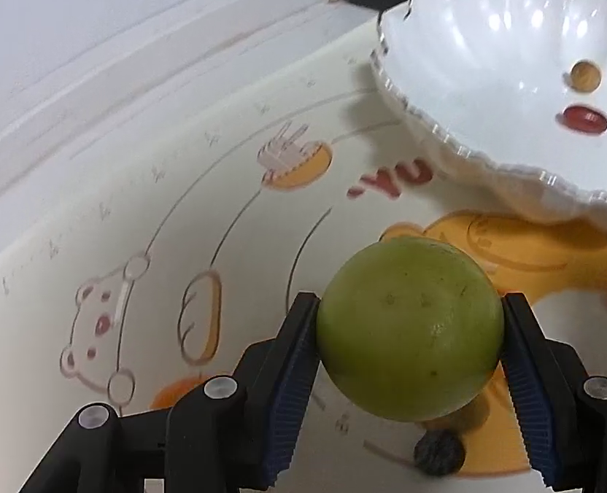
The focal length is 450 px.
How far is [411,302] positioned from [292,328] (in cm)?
2.8

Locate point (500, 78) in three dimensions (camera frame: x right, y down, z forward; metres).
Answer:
(0.156, -0.136, 0.318)

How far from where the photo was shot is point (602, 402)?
0.206 feet

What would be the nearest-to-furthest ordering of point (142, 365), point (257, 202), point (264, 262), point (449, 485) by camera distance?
point (449, 485)
point (142, 365)
point (264, 262)
point (257, 202)

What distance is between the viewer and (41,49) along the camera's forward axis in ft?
1.060

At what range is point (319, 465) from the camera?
0.599 ft

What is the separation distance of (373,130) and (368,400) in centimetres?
24.7

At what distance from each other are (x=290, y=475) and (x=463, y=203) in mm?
182

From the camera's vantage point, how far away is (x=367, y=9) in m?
0.451

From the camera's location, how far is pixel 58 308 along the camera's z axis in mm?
260

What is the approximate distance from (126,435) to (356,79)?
0.340 metres

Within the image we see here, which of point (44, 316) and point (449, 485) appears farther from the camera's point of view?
point (44, 316)

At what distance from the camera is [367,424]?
0.190 metres

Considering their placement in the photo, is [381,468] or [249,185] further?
[249,185]

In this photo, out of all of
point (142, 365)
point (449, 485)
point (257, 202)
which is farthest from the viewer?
point (257, 202)

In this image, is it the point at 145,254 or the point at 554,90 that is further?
the point at 554,90

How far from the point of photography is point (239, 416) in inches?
3.11

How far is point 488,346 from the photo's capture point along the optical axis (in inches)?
3.70

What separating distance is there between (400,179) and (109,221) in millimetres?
204

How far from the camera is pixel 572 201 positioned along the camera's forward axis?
0.552ft

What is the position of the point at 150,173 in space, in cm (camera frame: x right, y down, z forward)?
(-11.7, -5.1, 32.4)

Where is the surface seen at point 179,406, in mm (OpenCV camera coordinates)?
(-24, 30, 78)

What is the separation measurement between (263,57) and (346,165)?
0.613 feet
